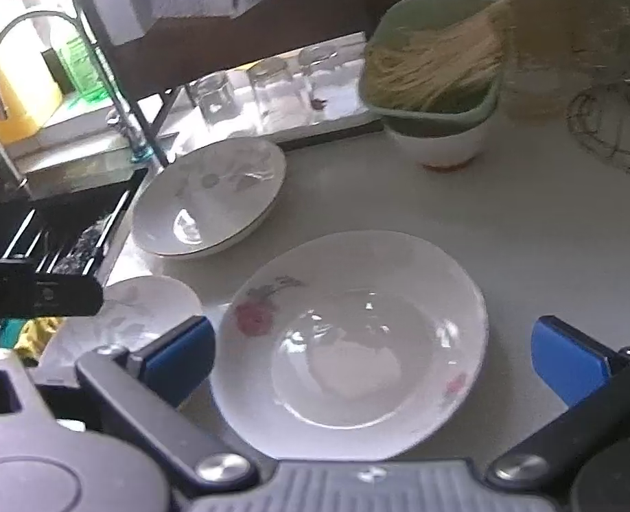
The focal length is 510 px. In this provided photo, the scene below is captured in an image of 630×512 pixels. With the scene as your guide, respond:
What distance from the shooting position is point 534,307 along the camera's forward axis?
1.151 ft

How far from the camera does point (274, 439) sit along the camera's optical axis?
0.324m

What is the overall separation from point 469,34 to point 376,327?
0.248 meters

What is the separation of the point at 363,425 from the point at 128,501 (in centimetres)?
29.4

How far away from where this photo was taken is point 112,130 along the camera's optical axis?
2.615 ft

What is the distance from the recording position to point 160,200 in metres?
0.562

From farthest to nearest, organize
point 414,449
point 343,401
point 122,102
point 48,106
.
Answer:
point 48,106, point 122,102, point 343,401, point 414,449

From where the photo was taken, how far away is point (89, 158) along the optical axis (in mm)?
762

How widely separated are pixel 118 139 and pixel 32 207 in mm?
187

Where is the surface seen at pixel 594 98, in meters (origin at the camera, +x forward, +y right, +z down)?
(0.481, 0.311, -0.171)

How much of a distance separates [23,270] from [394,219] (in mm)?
344

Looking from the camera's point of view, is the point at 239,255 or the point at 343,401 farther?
the point at 239,255

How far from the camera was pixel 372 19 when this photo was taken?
0.519m

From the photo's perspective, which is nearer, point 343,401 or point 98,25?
point 343,401

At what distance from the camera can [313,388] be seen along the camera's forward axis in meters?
0.361

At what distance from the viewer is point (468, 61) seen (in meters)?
0.380

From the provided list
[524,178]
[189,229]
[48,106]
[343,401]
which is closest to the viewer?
[343,401]

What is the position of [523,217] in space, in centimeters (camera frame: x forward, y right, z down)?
(41.1, 18.1, -3.1)

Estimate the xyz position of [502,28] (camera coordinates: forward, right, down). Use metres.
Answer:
(0.364, 0.152, -0.186)

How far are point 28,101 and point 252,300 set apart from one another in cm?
66.8

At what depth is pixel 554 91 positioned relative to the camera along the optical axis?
1.556ft

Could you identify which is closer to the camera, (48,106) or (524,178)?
(524,178)

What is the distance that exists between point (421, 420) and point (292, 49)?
1.444 ft
